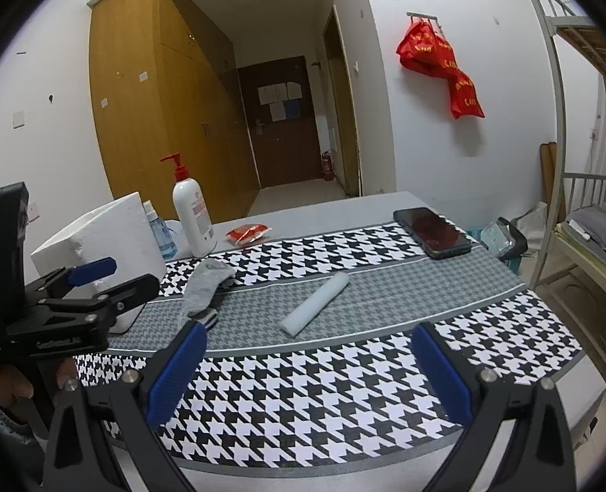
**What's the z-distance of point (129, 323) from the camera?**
Somewhere near 11.2 in.

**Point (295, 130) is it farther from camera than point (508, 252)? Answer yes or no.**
yes

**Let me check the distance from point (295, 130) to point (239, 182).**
It's about 56.6 in.

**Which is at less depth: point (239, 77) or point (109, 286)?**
Point (109, 286) is nearer.

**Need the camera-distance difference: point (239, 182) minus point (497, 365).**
Depth difference is 101.7 in.

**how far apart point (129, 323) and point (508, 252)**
Close to 65.1 in.

